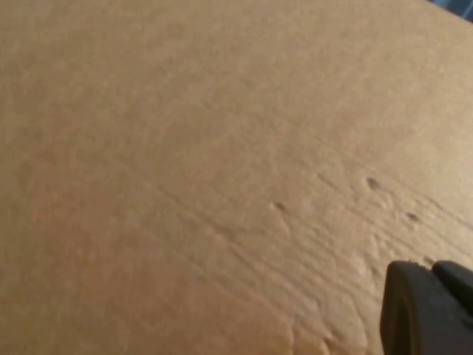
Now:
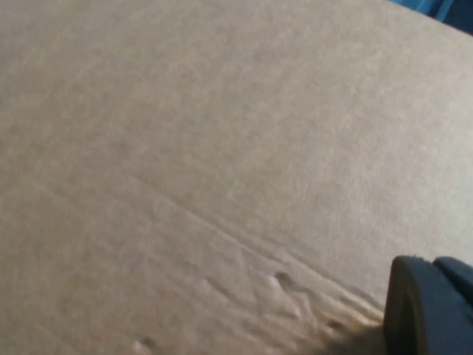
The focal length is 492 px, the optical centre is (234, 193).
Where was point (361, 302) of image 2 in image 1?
hidden
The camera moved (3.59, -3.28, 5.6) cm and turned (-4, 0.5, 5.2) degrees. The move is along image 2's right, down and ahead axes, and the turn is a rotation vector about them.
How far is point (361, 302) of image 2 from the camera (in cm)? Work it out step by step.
Same point in image 1: hidden, so can't triangulate
Depth ≈ 22.6 cm
